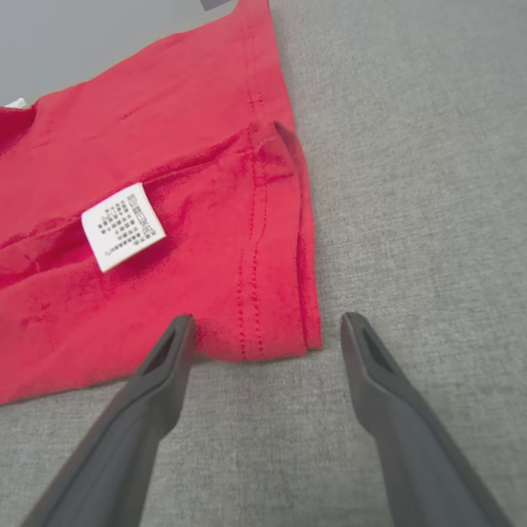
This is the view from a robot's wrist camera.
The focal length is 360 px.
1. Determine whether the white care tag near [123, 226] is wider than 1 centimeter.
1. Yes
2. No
1
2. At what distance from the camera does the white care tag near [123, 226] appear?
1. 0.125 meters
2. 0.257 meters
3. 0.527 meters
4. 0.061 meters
1
